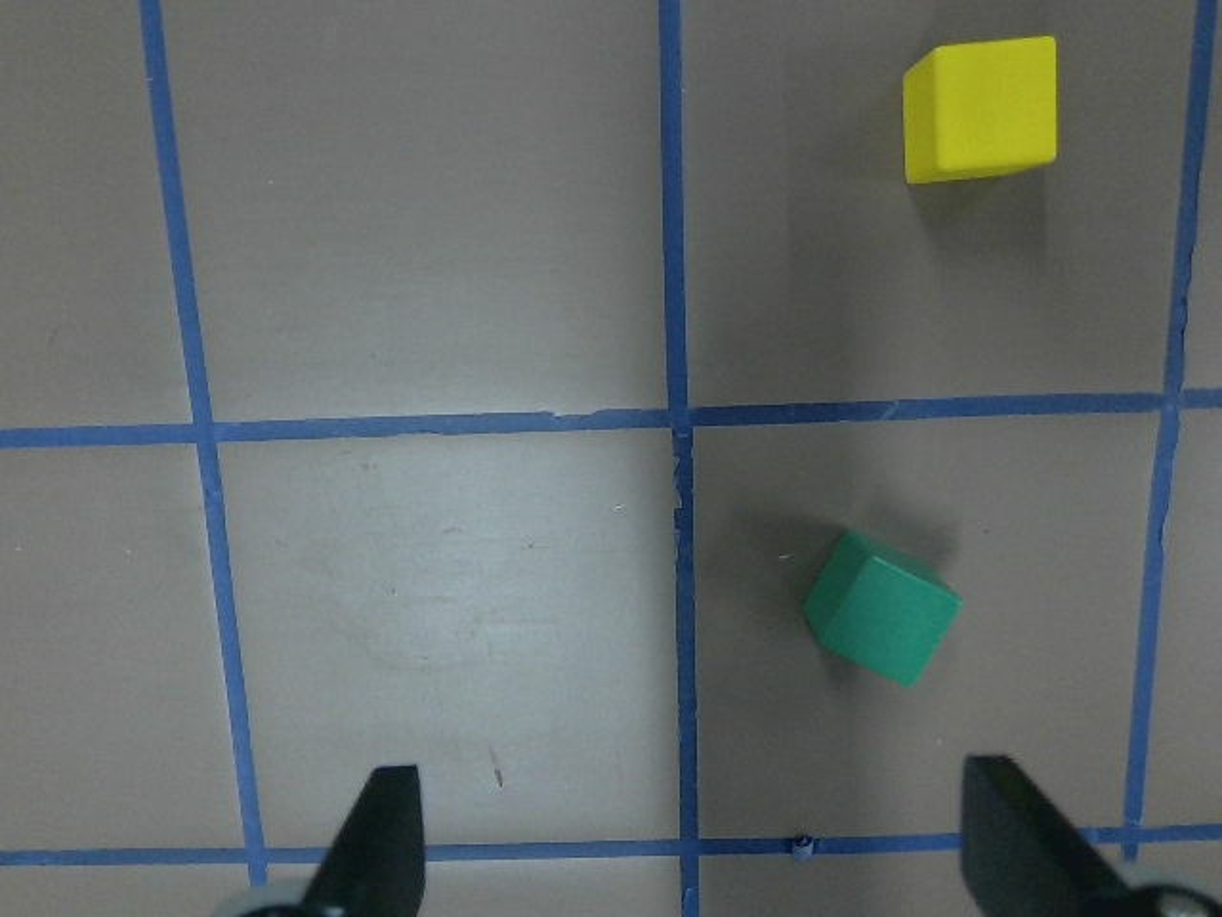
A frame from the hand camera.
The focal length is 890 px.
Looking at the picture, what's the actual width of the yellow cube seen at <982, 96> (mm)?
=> 64 mm
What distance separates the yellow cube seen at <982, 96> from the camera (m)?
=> 0.364 m
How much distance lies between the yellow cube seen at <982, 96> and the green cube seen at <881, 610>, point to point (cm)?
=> 22.5 cm
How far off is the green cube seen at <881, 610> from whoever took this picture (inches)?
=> 16.0 in
